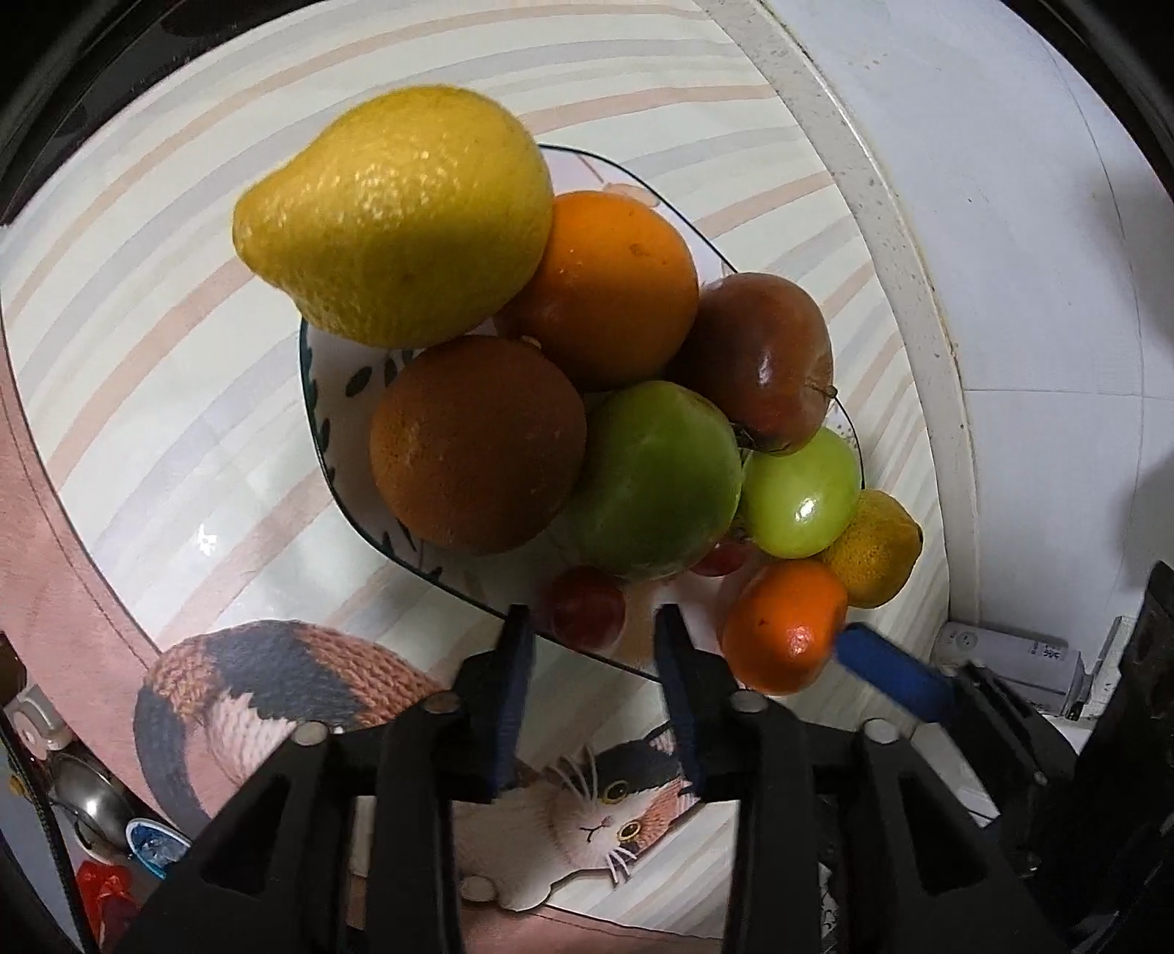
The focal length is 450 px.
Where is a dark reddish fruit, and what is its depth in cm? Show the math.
Pixel: (585, 601)
Opposite edges: (585, 566), (585, 651)
Size in the image = 651 - 566 = 85 px
True size ≈ 2.6 cm
Distance from the camera = focal length * true size / size in the image = 450 * 2.6 / 85 = 13.8 cm
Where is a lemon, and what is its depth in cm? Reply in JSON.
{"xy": [409, 220], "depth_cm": 6.0}
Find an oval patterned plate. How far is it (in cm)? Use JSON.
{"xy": [344, 376], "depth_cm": 10.8}
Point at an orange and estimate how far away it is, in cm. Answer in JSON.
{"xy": [609, 303], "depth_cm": 10.7}
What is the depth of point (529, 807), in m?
0.172
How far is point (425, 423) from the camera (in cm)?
8.8
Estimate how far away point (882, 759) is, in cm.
5.4
